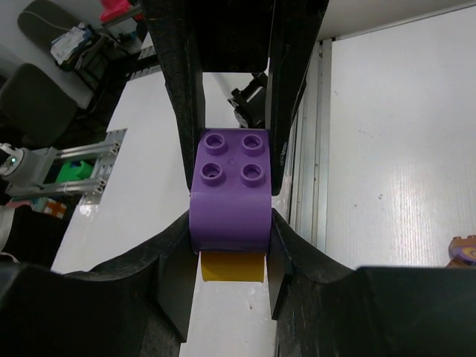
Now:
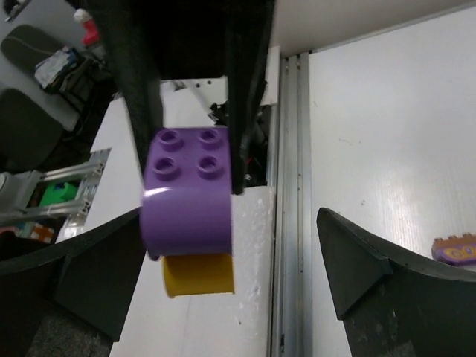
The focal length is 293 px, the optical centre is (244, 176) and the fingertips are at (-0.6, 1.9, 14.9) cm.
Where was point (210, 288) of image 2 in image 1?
[240, 278]
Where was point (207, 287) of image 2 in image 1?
[238, 276]
